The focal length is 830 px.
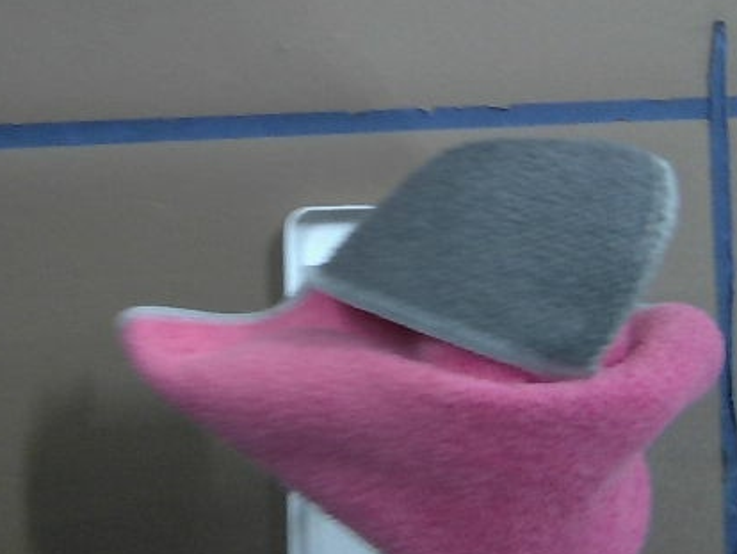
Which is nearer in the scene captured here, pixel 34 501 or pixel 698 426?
pixel 34 501

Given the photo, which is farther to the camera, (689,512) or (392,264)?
(689,512)

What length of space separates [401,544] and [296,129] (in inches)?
7.01

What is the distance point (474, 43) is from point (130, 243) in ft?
0.554

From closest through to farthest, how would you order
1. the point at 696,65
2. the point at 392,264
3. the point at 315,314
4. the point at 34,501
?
the point at 392,264
the point at 315,314
the point at 34,501
the point at 696,65

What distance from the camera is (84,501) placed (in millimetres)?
333

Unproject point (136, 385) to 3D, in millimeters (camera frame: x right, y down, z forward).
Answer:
(-95, 45, 335)

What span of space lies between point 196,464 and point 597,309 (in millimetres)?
196

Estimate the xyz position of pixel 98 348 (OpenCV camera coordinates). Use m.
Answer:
(-0.109, 0.029, 0.331)

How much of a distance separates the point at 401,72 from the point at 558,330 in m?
0.175

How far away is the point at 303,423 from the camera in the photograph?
0.739ft

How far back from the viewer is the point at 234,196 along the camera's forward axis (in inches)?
13.33

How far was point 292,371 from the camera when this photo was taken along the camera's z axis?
0.229m

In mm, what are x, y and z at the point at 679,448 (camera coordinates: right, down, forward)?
(138, 76, 390)

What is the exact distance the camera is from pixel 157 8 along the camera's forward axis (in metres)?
0.327

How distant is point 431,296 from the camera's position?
215 mm

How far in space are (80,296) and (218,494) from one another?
9.9 cm

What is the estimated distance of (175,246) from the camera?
0.335 m

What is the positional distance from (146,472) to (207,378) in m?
0.122

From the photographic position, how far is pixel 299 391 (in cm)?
22.6

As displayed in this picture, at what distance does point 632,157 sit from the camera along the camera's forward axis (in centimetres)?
22.2

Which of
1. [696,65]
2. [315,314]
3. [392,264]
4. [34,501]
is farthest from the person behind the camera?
[696,65]

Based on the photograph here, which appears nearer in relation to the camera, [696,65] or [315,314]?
[315,314]
